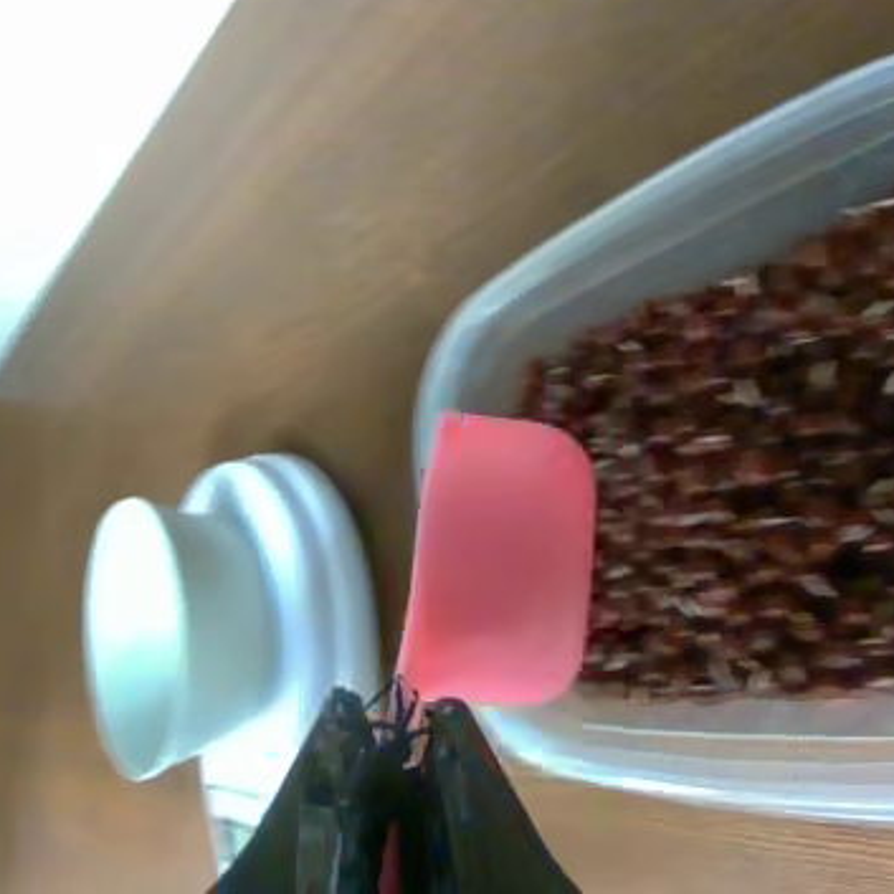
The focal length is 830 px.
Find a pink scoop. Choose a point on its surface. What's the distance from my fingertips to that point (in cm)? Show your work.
Where the fingertips would meet: at (411, 739), depth ≈ 9.5 cm
Pink scoop: at (497, 624), depth ≈ 10.5 cm
Ahead = object depth - fingertip depth = 10.5 - 9.5 = 1.0 cm
Right of the fingertips ≈ 1.1 cm
Down from the fingertips ≈ -1.1 cm
Straight-line distance = √(ahead² + right² + down²) = √(1.0² + 1.1² + (-1.1)²) = 1.8 cm
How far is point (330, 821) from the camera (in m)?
0.064
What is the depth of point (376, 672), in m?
0.346
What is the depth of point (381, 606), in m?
0.356
